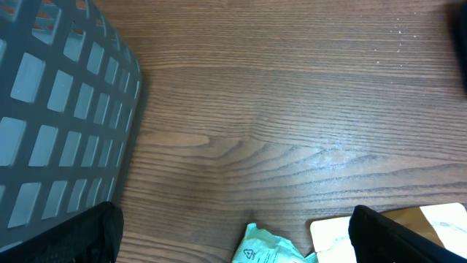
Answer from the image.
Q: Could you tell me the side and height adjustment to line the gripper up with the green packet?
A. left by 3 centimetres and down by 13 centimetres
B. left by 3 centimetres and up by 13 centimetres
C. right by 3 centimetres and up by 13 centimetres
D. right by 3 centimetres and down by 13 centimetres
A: D
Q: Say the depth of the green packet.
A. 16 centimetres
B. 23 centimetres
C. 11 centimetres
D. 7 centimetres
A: B
